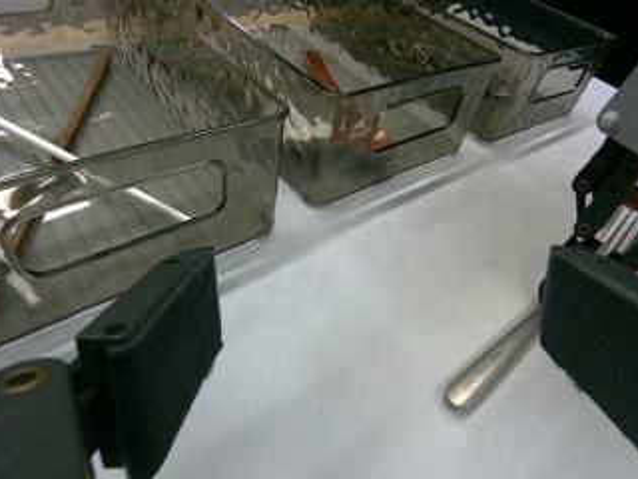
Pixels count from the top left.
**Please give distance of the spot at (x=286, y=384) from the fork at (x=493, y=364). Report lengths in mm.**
Around 101mm

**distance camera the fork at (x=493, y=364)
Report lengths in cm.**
Around 20.6cm

